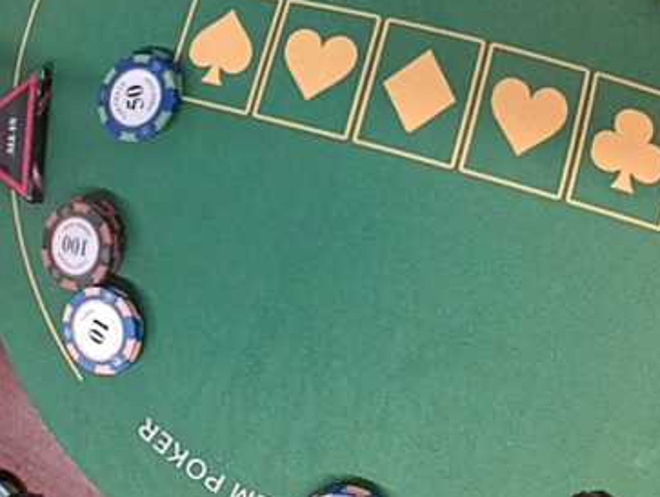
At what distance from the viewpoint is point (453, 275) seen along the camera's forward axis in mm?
244

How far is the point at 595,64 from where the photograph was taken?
0.231m

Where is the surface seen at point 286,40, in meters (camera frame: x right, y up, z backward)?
(-0.018, 0.090, -0.257)

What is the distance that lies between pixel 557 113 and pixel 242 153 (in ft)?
0.437

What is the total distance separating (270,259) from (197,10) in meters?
0.120

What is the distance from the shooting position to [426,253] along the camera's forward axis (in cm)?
24.6

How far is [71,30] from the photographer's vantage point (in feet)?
0.917

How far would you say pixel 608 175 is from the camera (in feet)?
0.758

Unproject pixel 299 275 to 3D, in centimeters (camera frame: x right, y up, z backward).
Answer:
(-1.3, -1.1, -25.7)

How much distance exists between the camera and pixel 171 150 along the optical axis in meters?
0.268

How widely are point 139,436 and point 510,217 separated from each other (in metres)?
0.193

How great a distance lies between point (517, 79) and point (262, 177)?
0.374 feet

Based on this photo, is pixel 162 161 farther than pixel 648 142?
Yes

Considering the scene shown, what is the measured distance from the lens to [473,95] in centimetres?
24.1

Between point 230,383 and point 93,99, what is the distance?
149mm

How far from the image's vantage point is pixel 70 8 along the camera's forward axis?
280 millimetres

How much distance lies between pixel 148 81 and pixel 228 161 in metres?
0.052

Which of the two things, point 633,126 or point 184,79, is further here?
point 184,79

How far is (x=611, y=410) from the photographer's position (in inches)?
9.11

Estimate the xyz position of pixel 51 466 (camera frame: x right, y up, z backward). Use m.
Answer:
(-0.143, -0.116, -0.287)
